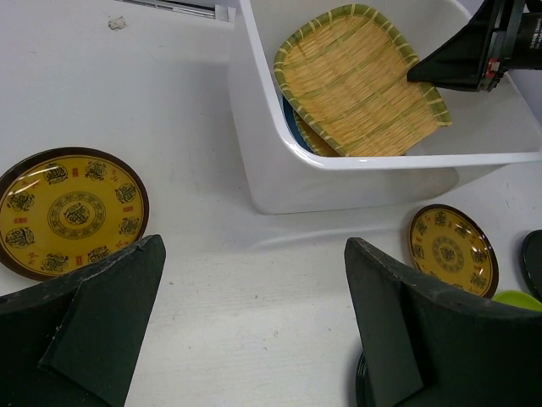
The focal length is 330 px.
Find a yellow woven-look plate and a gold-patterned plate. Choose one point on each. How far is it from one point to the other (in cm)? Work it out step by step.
Yellow woven-look plate: at (341, 69), depth ≈ 43.3 cm
Gold-patterned plate: at (450, 249), depth ≈ 48.0 cm
Offset across the image ≈ 29.5 cm
Depth offset = 48.0 − 43.3 = 4.7 cm
Distance = √(offset across the image² + depth offset²) = √(29.5² + 4.7²) = 29.9 cm
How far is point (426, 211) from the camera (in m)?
0.486
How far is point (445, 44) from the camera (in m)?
0.378
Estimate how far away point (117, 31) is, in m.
0.475
